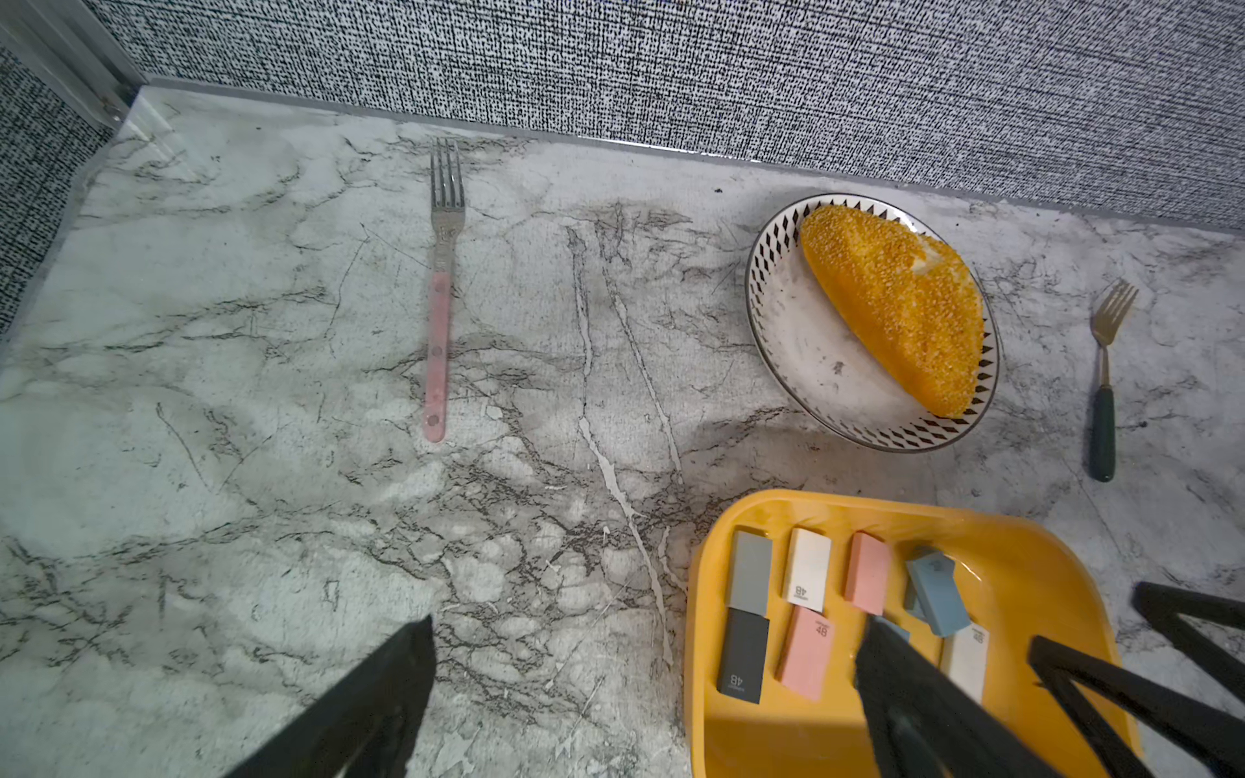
- Jaw opening for the seeded bread roll @ <897, 282>?
1: 16.4 cm
2: 31.8 cm
3: 8.5 cm
- 3
- The pale pink rectangular eraser @ <810, 633> or the patterned plate @ <823, 365>, farther from camera?
1: the pale pink rectangular eraser
2: the patterned plate
- 2
- What length does the seeded bread roll @ <897, 282> have?
1: 8.8 cm
2: 24.1 cm
3: 14.6 cm
- 3
- Using depth, how far is the slate-blue rectangular eraser @ <931, 571> from the pale pink rectangular eraser @ <810, 633>?
1: 9.6 cm
2: 4.9 cm
- 1
